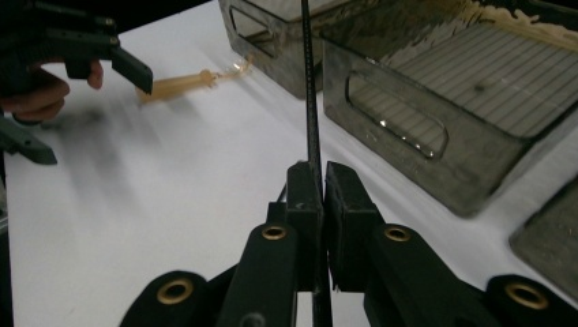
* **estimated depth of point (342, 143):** 24.8 cm
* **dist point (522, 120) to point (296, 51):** 19.6 cm
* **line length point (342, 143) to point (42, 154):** 21.1 cm
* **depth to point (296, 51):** 25.0 cm
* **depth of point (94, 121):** 30.9 cm
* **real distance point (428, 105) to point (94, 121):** 31.7 cm
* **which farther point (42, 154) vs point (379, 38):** point (379, 38)
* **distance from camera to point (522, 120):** 24.2 cm
